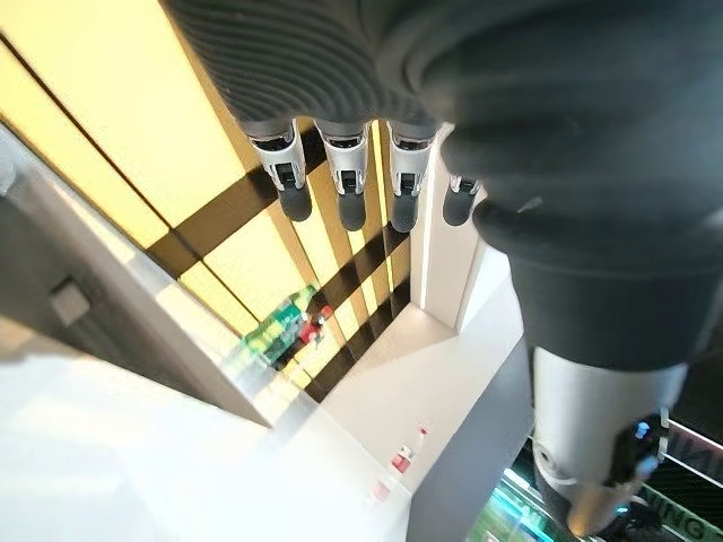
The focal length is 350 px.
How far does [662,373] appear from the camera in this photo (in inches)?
3.12

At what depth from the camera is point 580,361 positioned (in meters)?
0.085

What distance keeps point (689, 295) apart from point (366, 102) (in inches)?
2.96

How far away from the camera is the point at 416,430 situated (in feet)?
4.247

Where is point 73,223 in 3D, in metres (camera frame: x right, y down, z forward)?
(-0.239, -0.055, 0.288)

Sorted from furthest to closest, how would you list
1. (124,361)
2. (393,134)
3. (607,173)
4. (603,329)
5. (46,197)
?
(46,197) > (124,361) > (393,134) > (603,329) > (607,173)

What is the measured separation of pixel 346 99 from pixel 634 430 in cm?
11.3

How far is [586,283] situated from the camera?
0.069 m

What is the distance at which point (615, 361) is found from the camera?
3.14 inches

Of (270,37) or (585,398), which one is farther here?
(585,398)

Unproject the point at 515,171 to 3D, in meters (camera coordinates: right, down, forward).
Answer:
(0.025, -0.020, 0.061)

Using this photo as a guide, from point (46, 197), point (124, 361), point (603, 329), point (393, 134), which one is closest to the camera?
point (603, 329)

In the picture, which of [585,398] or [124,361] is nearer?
[585,398]

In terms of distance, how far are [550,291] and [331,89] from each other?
64 millimetres

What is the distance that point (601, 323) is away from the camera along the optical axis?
7.4 cm

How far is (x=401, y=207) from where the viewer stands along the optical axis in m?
0.178

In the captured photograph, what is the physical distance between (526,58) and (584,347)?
61 millimetres

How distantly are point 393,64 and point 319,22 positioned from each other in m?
0.015

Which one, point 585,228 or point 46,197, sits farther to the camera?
point 46,197

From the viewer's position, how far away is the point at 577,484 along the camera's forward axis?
12.7 centimetres

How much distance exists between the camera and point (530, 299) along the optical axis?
83 mm

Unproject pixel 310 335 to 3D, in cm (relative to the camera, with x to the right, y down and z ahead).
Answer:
(-17.0, 13.0, 101.0)
